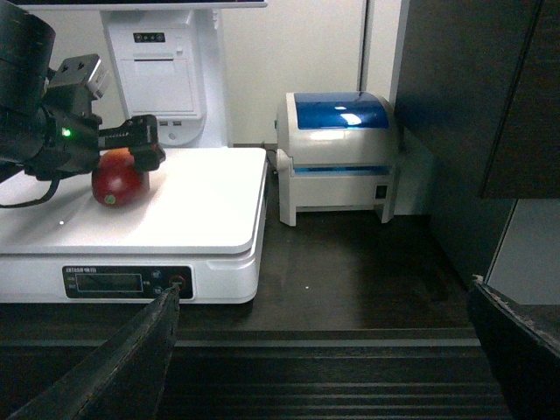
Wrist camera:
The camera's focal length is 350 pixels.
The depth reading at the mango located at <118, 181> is 37.0 centimetres.
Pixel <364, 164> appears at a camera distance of 48.9 centimetres.
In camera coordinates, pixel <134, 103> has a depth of 58.2 centimetres.
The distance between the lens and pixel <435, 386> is 40.8 centimetres.
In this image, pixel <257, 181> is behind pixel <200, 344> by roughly 10.1 centimetres.
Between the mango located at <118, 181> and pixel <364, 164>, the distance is 31.1 centimetres.
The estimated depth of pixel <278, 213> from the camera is 56.8 centimetres.
